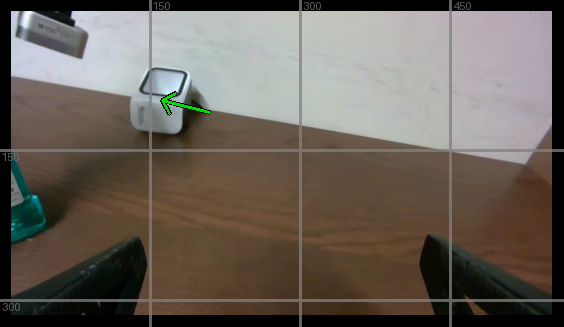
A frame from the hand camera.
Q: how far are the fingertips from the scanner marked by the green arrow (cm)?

43.9 cm

